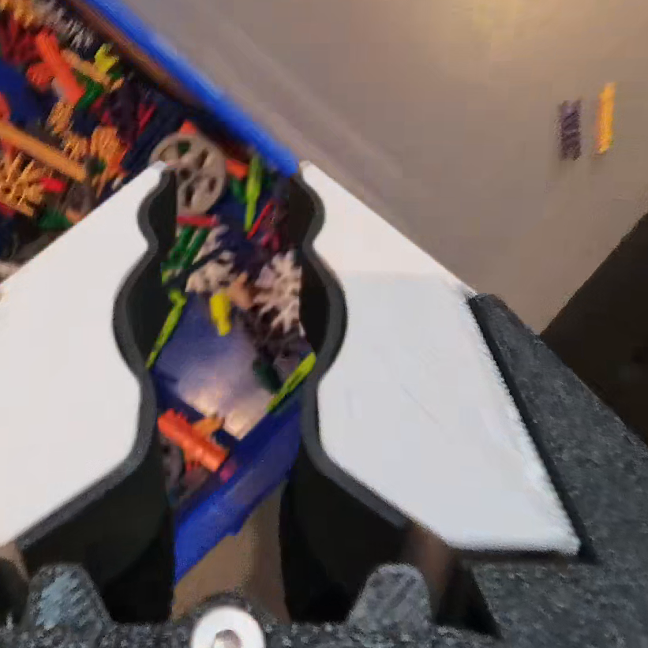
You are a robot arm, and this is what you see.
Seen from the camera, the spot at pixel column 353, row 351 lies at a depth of 8.7 cm.
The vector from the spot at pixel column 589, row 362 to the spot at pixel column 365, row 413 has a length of 20.3 cm.
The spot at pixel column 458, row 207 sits 27.8 cm from the camera.
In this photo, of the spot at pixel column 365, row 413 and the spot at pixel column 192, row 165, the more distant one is the spot at pixel column 192, row 165.
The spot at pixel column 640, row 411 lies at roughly 26.2 cm from the camera.
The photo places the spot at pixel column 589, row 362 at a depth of 26.0 cm.
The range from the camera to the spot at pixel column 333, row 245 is 10.7 cm.
